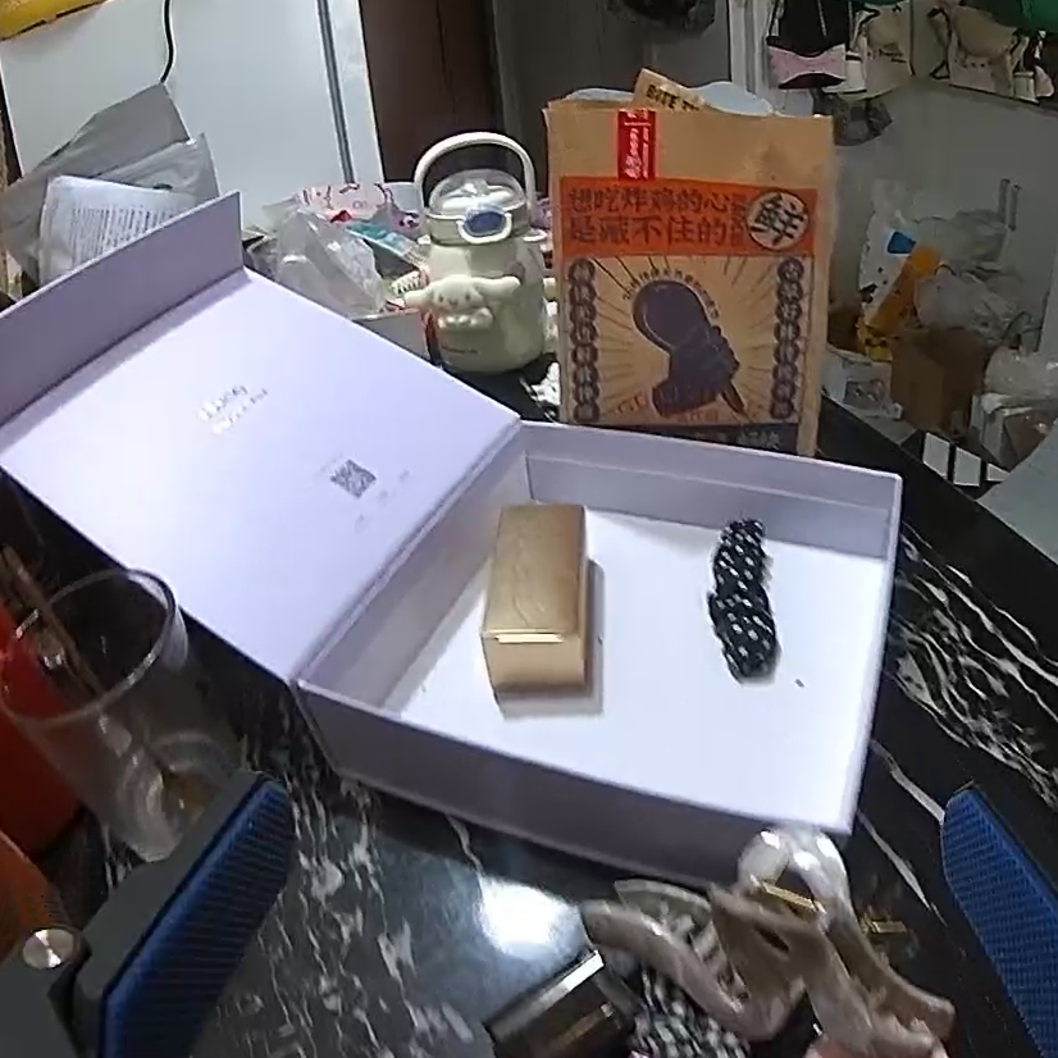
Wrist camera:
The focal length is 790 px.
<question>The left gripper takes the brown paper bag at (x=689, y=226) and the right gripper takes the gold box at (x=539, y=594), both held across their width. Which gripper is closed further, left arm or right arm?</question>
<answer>Right arm</answer>
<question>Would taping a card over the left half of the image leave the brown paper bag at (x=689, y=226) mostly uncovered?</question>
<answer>Yes</answer>
